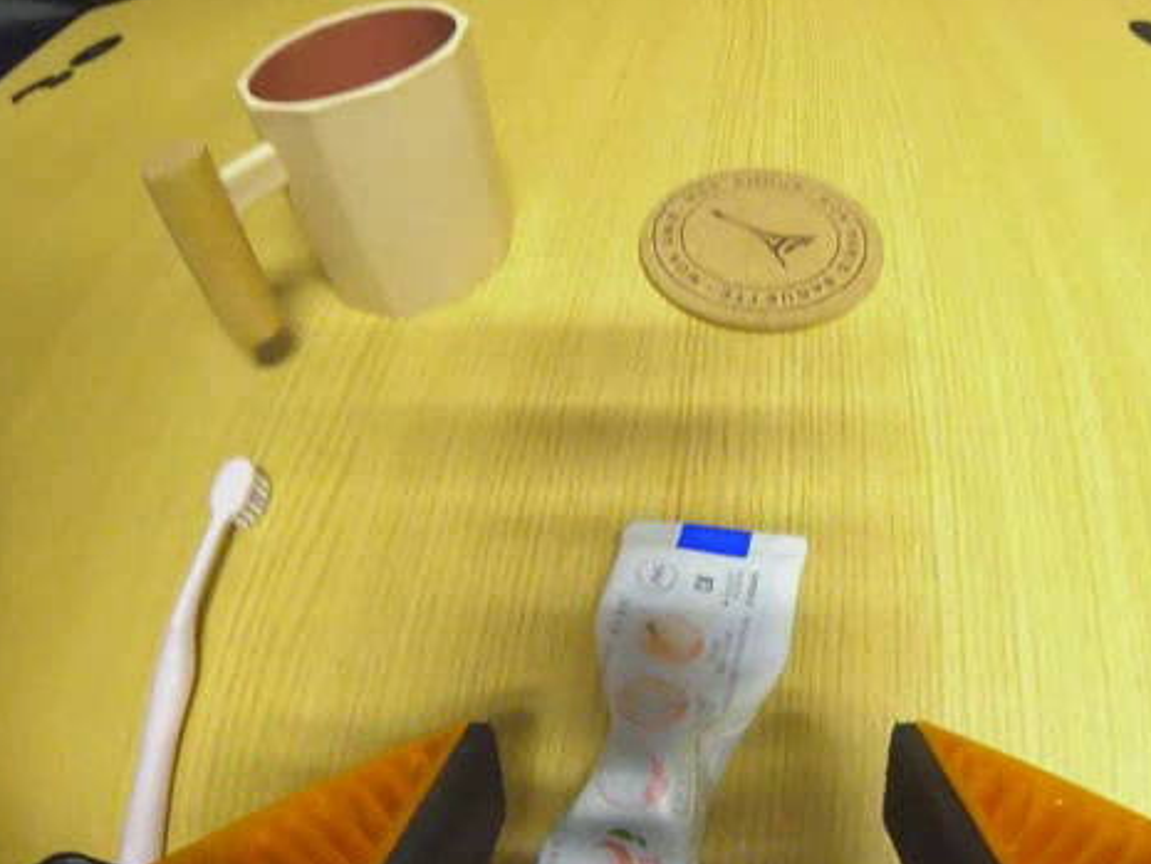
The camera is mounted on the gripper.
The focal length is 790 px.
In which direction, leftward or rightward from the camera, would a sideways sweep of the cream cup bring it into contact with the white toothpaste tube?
rightward
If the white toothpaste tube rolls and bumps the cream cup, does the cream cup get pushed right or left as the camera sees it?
left
